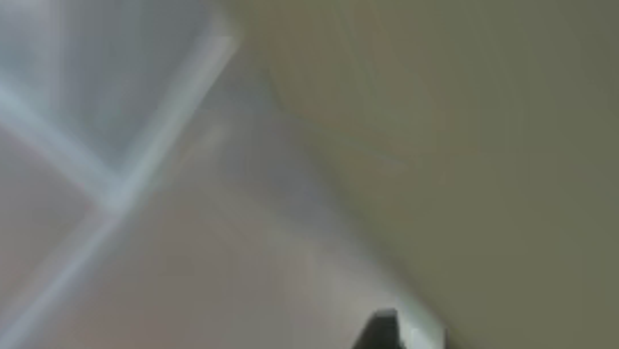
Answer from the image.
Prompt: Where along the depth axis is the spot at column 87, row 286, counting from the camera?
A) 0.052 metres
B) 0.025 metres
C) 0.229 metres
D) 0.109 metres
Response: C

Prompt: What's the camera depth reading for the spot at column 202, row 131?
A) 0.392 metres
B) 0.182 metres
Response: B

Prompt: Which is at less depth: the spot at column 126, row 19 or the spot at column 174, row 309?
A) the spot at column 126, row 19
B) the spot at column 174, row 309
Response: A

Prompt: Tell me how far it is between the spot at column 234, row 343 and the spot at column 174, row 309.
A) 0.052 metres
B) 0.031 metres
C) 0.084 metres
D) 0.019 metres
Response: D

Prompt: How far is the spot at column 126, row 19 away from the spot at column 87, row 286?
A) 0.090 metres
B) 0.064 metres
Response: A

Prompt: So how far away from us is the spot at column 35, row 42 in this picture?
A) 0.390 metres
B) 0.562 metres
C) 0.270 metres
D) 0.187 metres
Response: D

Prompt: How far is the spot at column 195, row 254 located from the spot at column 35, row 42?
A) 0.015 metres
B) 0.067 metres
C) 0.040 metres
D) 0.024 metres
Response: B

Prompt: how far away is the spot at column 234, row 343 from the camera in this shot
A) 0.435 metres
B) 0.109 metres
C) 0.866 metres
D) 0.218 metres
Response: D

